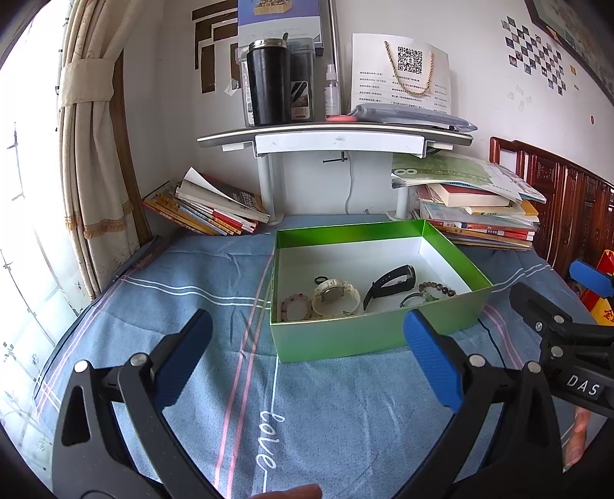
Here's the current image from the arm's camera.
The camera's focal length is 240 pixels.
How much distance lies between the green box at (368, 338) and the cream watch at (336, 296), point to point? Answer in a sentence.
As the crow flies, the green box at (368, 338) to the cream watch at (336, 296) is 92 mm.
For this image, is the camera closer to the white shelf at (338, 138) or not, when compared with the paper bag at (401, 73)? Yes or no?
yes
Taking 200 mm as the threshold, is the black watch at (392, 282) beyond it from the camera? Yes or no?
yes
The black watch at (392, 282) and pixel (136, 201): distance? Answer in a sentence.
In the real scene, the black watch at (392, 282) and pixel (136, 201) are separated by 577 mm, point to point.
